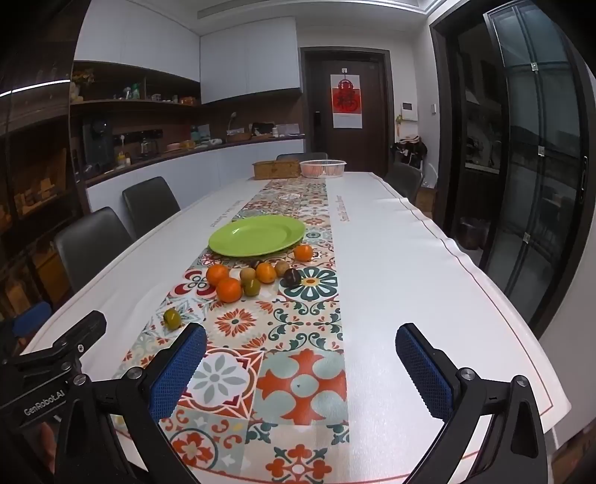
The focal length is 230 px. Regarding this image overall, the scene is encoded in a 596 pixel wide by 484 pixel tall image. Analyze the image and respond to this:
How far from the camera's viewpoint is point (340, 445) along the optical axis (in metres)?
0.15

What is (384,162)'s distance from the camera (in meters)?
2.44

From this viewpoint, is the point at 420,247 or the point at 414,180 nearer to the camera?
the point at 420,247

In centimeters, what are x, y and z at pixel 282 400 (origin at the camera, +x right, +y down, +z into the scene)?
(-1.9, 14.2, 19.4)

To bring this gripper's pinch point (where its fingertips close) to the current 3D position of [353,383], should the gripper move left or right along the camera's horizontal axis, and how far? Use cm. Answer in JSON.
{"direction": "right", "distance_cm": 5.2}

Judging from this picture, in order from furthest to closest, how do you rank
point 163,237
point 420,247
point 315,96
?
point 315,96
point 163,237
point 420,247

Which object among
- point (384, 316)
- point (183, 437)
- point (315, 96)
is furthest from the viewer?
point (315, 96)

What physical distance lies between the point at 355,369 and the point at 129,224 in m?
1.34

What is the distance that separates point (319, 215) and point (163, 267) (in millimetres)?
437

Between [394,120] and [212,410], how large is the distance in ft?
8.88

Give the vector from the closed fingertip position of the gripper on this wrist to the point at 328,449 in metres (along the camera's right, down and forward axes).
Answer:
(0.022, 0.131, 0.016)

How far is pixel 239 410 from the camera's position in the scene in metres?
0.18

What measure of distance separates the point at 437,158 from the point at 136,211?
93.38 inches

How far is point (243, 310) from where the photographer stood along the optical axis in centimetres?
31.9

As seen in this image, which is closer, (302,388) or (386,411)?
(386,411)

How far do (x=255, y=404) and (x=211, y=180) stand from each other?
7.104ft

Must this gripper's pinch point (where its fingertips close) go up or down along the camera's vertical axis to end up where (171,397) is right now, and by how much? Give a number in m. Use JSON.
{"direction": "down", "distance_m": 0.017}

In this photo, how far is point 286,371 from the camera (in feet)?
0.74

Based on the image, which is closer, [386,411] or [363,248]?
[386,411]

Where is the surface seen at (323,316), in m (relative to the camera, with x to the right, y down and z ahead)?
(0.029, 0.081, 0.302)

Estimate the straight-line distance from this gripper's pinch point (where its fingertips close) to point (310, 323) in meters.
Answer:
0.17

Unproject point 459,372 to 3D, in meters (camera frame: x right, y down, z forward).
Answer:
(0.059, 0.043, 0.063)

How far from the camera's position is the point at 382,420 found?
0.541ft

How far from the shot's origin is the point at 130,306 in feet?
1.06

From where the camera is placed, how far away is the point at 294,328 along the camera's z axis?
0.28 metres

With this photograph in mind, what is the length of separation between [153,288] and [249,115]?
2.38 m

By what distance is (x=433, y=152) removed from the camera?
178.3 cm
